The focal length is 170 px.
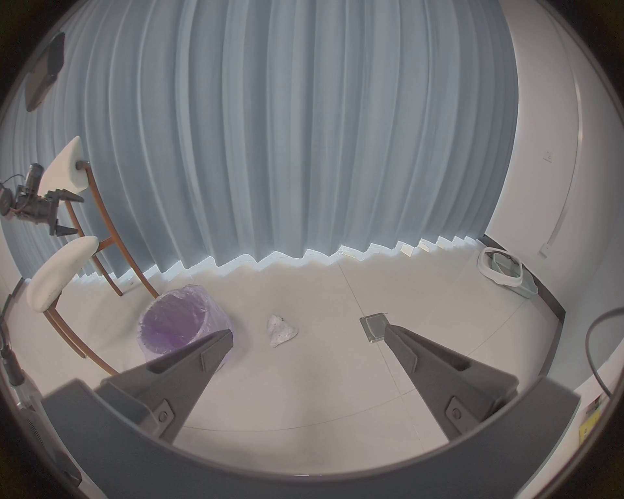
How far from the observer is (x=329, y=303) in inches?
28.19

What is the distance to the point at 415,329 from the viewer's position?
59.6 centimetres

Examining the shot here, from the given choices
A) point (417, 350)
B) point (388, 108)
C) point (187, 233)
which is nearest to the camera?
point (417, 350)

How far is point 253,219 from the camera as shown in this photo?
2.449 ft

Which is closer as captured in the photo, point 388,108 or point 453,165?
point 388,108

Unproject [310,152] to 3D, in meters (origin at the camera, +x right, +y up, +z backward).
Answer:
(-0.002, 0.428, -0.669)

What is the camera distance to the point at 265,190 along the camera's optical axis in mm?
739

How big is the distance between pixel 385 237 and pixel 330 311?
58.6cm

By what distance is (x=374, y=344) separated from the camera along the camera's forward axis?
0.560m

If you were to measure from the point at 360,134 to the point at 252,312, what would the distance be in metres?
0.916

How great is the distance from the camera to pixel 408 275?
2.829ft

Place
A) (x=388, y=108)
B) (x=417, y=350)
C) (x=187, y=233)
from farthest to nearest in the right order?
1. (x=187, y=233)
2. (x=388, y=108)
3. (x=417, y=350)

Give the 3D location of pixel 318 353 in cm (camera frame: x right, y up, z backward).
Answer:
(2.7, -36.3, -53.6)

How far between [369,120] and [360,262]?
0.729 metres

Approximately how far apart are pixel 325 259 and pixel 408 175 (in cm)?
64.9

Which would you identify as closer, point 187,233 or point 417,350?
point 417,350

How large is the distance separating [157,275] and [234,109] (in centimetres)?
97.5

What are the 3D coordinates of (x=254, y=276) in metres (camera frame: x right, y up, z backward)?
(-0.293, -0.132, -0.844)

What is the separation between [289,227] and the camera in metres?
0.836

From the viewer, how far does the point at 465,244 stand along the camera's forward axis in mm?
1168

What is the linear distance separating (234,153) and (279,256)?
589 millimetres

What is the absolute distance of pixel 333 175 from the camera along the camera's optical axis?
70.4 centimetres

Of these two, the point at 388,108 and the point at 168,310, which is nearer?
the point at 168,310
